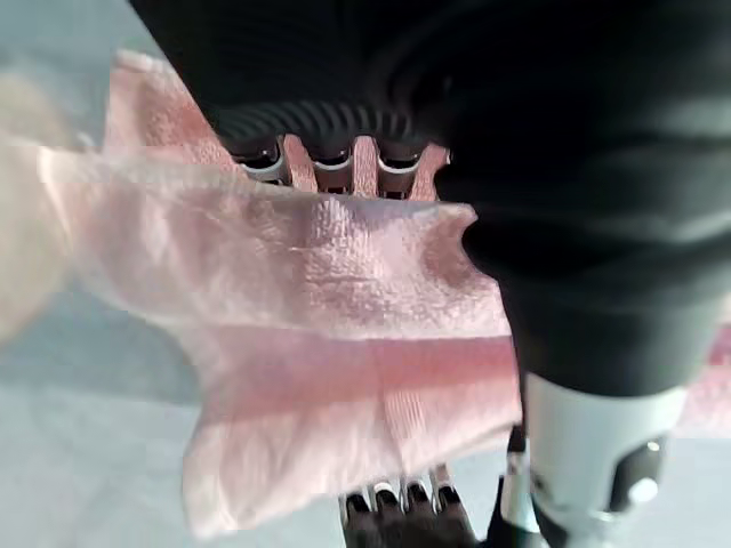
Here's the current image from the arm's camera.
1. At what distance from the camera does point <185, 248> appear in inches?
7.9 inches from the camera.
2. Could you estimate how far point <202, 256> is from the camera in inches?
Somewhere near 7.9 inches.
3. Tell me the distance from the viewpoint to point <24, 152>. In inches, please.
9.1 inches or so.
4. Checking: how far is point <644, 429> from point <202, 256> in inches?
The distance is about 8.0 inches.
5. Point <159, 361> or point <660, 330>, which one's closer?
Point <660, 330> sits closer.
